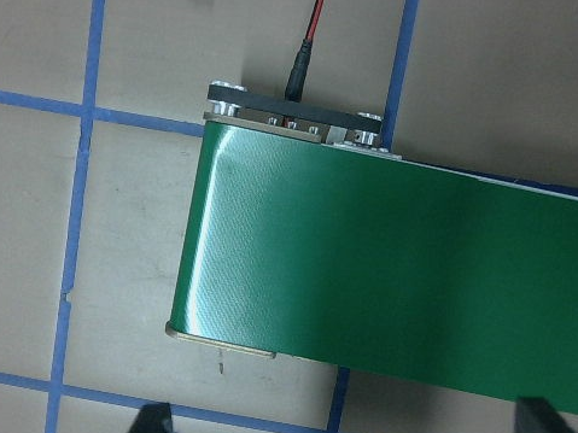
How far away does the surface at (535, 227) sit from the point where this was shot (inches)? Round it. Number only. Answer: 15
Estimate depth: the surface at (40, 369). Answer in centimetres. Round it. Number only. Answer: 48
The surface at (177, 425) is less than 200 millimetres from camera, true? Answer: Nope.
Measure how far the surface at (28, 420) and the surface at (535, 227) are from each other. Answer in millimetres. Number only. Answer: 441
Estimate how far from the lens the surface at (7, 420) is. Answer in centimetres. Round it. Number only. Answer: 49
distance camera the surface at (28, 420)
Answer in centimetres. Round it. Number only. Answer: 49
